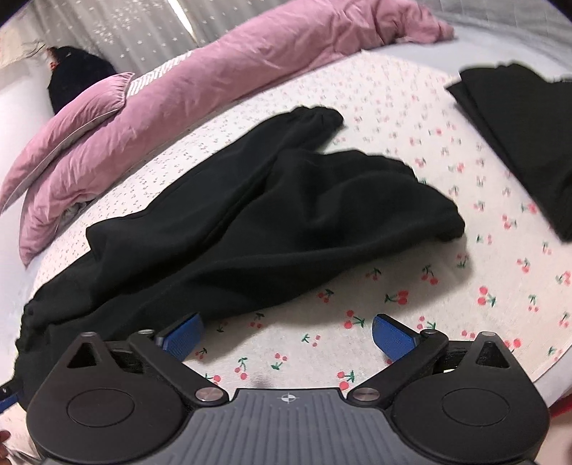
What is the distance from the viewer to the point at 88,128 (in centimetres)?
58.3

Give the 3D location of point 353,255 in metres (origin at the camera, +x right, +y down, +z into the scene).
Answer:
(0.036, 0.012, 0.141)

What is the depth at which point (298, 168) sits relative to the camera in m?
0.229

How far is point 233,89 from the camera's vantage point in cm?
59.9

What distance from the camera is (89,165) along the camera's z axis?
1.890 ft

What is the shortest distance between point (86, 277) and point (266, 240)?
0.923 ft

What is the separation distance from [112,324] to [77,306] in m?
0.099

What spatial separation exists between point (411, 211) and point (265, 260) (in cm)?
9.5

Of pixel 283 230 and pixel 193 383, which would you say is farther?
pixel 283 230

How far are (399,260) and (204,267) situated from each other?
0.447ft

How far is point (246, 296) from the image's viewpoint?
0.179 meters

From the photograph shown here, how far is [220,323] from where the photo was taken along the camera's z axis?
0.203 m

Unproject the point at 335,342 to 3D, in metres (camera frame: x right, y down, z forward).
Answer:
(0.032, 0.070, 0.161)

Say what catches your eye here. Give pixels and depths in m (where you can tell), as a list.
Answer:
- pants (269, 213): 0.224 m
- bare sheet (394, 286): 0.169 m
- folded black garment (520, 141)

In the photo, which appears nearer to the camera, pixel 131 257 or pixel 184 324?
pixel 184 324

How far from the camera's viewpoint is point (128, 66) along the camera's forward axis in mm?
1624

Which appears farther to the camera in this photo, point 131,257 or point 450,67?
point 450,67

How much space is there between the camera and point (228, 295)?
0.584 feet
